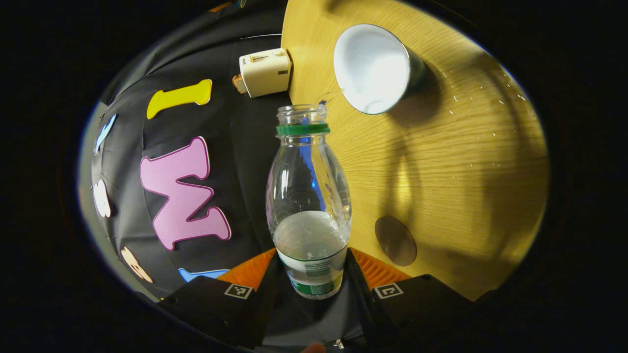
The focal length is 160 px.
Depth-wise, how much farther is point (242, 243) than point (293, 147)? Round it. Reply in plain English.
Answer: Looks like 34 centimetres.
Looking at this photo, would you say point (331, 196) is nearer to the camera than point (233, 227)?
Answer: Yes.
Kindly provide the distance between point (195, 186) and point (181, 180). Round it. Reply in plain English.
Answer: Best guess: 7 centimetres.
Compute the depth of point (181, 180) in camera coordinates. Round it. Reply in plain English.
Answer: 37 centimetres from the camera.
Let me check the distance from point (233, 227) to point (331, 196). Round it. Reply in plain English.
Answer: Looks like 45 centimetres.
